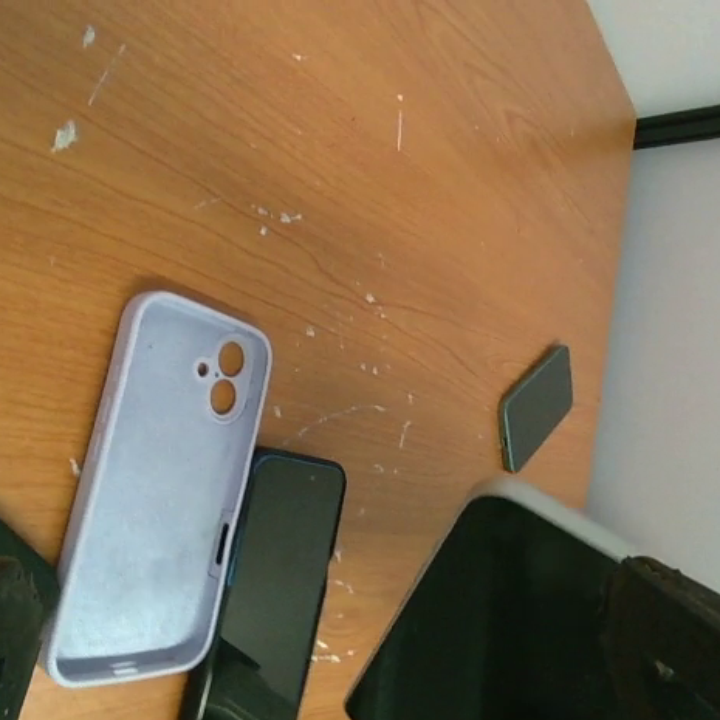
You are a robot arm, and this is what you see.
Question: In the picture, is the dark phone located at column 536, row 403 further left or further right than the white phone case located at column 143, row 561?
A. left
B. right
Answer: B. right

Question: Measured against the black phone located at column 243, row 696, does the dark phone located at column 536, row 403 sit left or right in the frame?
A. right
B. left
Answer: A. right

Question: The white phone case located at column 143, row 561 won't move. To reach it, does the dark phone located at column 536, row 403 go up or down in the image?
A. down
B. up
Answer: A. down

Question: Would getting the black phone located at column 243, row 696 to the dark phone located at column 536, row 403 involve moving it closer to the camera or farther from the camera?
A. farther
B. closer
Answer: A. farther

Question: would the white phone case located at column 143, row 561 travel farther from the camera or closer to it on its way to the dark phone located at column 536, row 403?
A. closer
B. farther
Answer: B. farther

